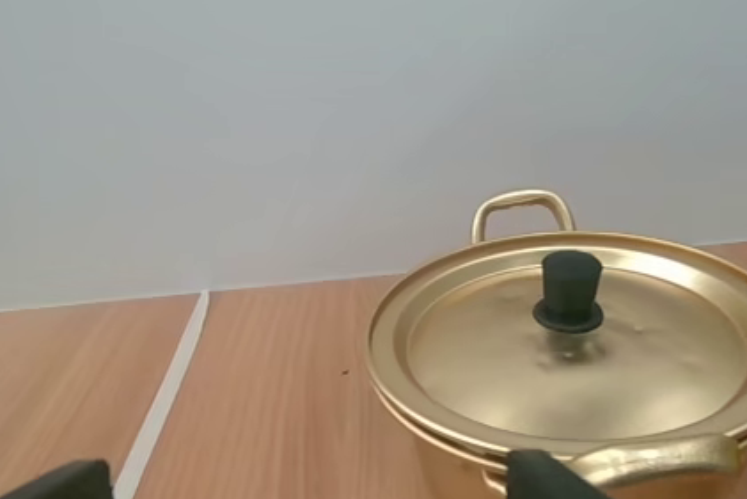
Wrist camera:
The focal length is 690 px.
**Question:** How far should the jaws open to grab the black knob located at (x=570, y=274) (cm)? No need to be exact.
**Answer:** 2

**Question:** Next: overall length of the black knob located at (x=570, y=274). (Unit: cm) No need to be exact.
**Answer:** 3

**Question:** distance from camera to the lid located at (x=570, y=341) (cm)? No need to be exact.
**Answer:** 27

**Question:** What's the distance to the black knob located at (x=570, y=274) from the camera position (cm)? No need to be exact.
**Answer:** 26

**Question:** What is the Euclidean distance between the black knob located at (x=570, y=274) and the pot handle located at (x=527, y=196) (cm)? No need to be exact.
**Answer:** 11

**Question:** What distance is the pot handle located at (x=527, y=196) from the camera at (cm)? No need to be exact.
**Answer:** 36

